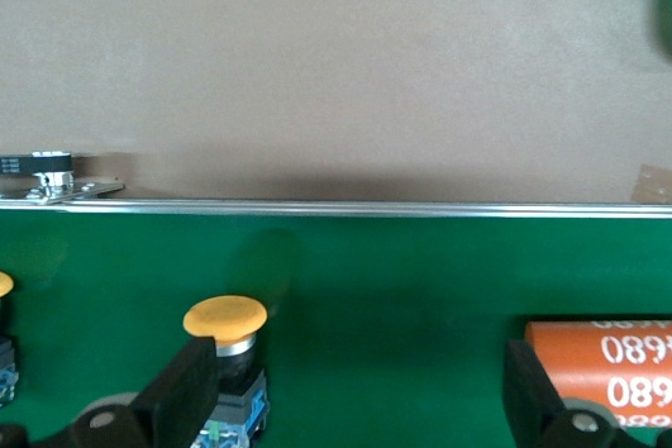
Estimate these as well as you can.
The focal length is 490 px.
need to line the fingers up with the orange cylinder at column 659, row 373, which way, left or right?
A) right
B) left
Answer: A)
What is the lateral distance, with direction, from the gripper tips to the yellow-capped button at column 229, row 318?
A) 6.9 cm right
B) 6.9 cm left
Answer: B)
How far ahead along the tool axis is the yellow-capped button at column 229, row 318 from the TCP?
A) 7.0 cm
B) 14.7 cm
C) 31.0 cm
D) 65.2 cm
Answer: A)
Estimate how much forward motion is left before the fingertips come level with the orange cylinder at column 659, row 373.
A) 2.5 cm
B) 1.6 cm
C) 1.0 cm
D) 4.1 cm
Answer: D)
